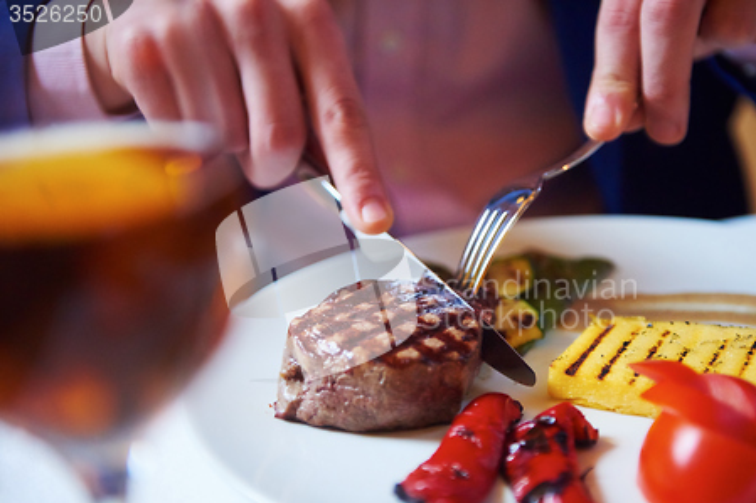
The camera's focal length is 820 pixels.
[request] Distance from camera: which is greater, the fork located at x=507, y=217 or the grilled beef steak located at x=379, y=357?
[reply] the fork
[request] Not the pixel distance, the real one: how far is the roasted red pepper located at x=460, y=468 from the steak knife located at x=490, y=335?
[reply] 7.4cm
[request] which one is more distant the steak knife located at x=490, y=335 or the roasted red pepper located at x=460, y=468
[reply] the steak knife
[request] Does the gap between the lens and pixel x=748, y=303 exceed 74cm? Return a boolean.
[reply] false
[request] what is distance of pixel x=664, y=259 to the camera
[reply] 47.7cm
